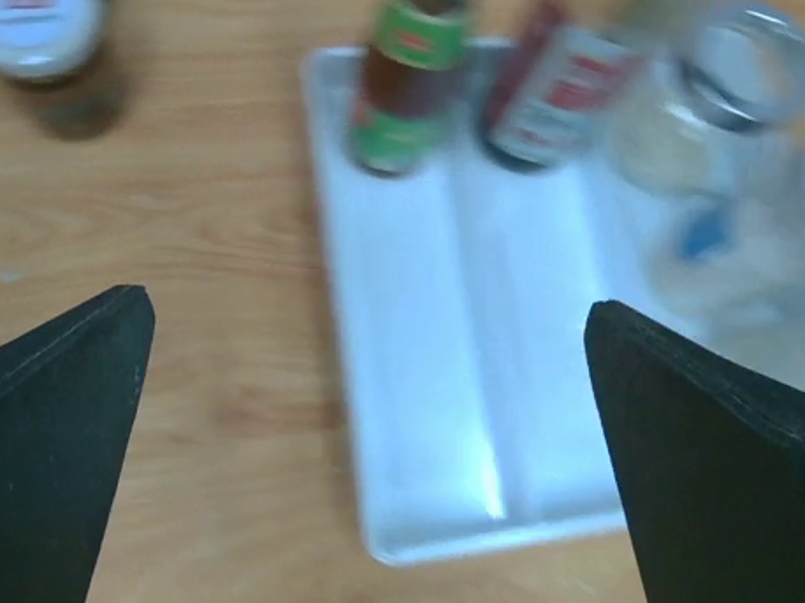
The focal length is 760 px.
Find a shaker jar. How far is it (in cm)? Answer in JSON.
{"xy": [740, 81], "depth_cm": 36.7}
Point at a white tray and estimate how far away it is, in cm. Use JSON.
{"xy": [477, 252], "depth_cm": 43.8}
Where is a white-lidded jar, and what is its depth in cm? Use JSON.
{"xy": [30, 7], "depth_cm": 35.5}
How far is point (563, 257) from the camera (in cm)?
44.2
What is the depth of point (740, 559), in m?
0.087
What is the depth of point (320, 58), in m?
0.424
